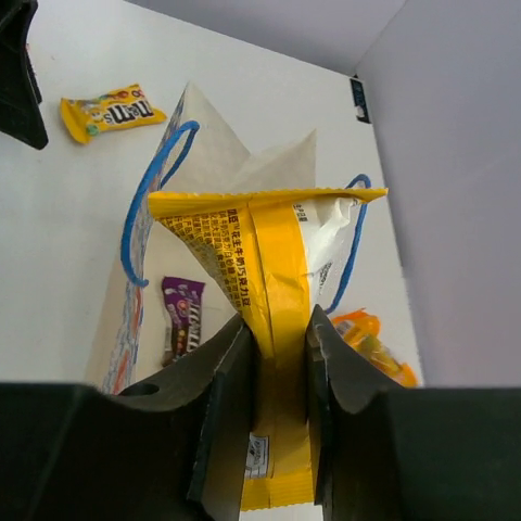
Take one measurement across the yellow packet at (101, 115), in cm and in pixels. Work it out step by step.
Real size ≈ 12.0 cm
Opposite edges: (64, 123), (149, 106)
Size in the image = √((149 − 64)² + (123 − 106)²) = 87 px
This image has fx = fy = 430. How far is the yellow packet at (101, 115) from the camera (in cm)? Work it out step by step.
Depth = focal length × real size ÷ size in the image = 430 × 12.0 ÷ 87 = 59.3 cm
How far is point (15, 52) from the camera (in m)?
0.31
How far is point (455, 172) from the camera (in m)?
0.68
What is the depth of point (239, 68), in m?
0.75
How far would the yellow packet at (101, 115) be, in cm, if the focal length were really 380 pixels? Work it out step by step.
Depth = focal length × real size ÷ size in the image = 380 × 12.0 ÷ 87 = 52.4 cm
